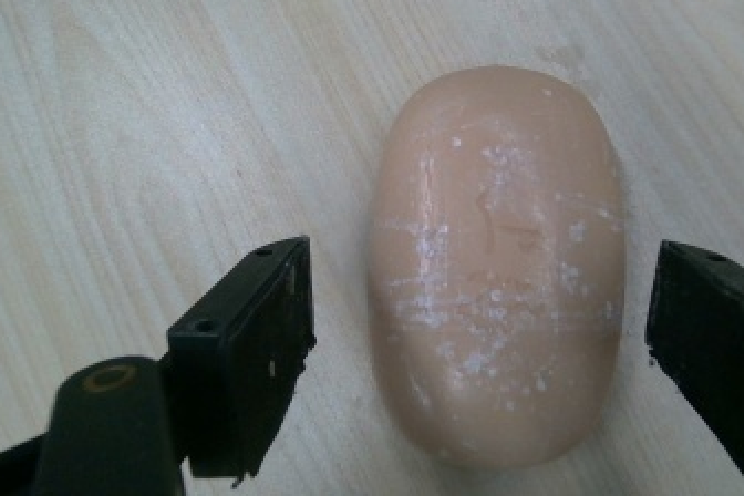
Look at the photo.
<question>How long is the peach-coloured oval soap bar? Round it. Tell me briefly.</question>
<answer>I make the peach-coloured oval soap bar about 0.09 m.</answer>
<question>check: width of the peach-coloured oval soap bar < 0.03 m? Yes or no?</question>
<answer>no</answer>
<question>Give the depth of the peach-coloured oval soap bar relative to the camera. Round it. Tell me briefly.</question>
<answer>Its depth is about 0.10 m.</answer>
